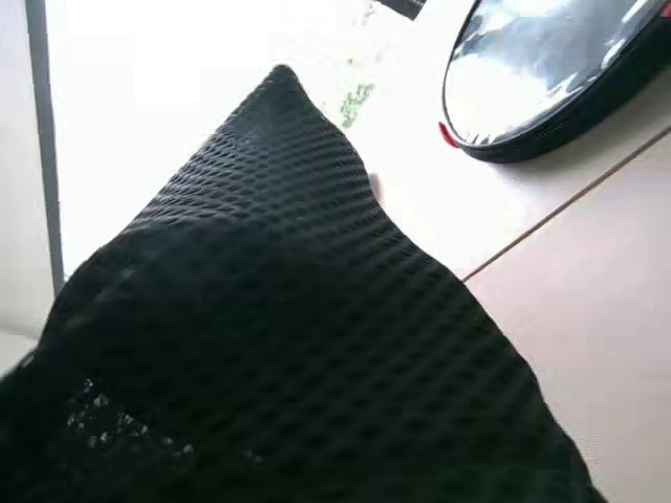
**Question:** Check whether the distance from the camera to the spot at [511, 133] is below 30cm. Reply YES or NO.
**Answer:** YES

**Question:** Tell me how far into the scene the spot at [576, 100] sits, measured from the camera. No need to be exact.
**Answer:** 18cm

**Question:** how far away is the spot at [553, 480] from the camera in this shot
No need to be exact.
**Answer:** 6cm

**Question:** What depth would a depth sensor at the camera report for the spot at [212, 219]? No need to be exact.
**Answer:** 6cm

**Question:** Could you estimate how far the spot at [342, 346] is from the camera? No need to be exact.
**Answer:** 6cm

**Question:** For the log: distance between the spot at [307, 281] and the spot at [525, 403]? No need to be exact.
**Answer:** 4cm

